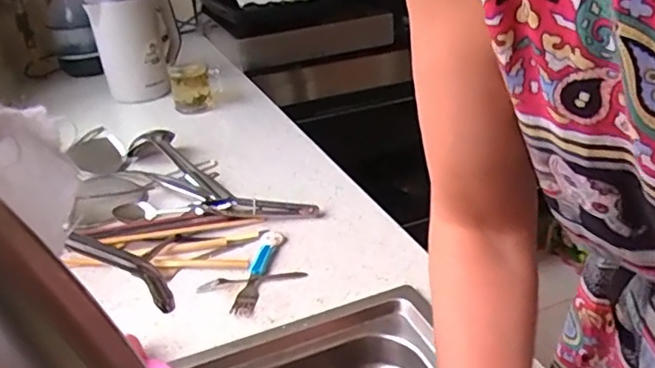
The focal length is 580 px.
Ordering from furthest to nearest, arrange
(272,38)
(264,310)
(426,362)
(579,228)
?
(272,38) → (264,310) → (426,362) → (579,228)

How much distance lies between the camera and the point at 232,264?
703 mm

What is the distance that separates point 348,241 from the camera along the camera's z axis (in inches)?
28.43

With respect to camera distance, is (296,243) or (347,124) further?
(347,124)

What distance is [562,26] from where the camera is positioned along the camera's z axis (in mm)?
260

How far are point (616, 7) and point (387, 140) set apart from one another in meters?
1.323

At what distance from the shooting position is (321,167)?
92.5 centimetres

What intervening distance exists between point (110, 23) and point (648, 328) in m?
1.217

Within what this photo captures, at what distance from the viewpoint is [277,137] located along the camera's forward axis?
1039mm

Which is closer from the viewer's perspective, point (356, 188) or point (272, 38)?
point (356, 188)

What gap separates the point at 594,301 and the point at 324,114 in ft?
3.276

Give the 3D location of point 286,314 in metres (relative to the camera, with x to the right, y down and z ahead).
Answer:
(-0.044, 0.140, 0.618)

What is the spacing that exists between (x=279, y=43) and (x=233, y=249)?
84.2 cm

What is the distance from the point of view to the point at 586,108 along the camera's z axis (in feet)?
0.919

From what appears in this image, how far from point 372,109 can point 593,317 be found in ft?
3.531

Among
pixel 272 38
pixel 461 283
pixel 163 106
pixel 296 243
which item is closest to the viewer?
pixel 461 283

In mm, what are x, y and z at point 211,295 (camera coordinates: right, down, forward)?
(-131, 125, 649)

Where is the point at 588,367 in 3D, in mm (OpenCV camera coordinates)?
(256, 180, 564)

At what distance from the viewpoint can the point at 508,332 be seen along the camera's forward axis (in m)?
0.388

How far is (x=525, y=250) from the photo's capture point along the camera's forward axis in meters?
0.407

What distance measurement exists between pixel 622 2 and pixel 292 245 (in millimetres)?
551

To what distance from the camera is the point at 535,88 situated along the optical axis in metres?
0.293
